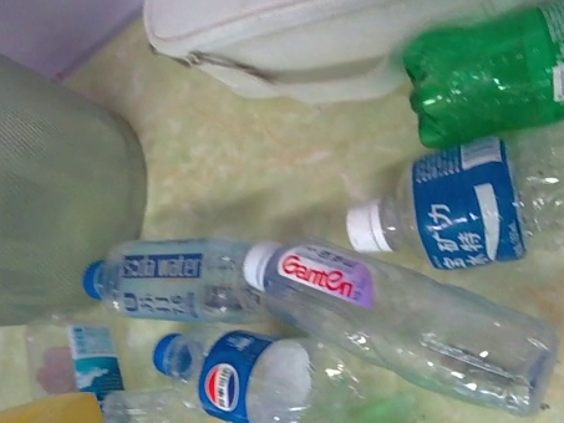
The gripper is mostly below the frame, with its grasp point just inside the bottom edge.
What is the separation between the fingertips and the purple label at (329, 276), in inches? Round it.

7 inches

